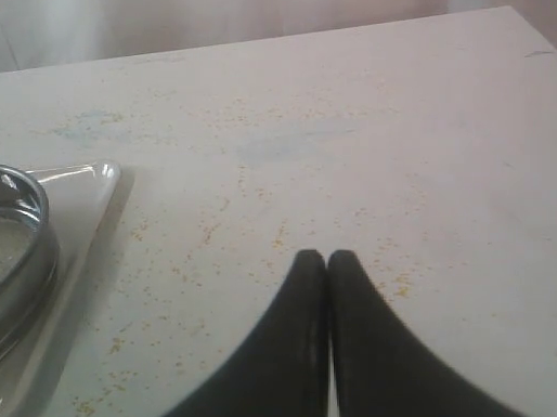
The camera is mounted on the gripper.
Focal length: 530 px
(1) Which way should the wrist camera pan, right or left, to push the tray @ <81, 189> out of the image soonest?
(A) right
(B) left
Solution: A
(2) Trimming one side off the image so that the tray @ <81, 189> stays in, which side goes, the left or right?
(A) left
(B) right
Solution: B
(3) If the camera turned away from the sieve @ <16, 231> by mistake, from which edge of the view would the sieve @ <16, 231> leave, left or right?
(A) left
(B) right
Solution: A
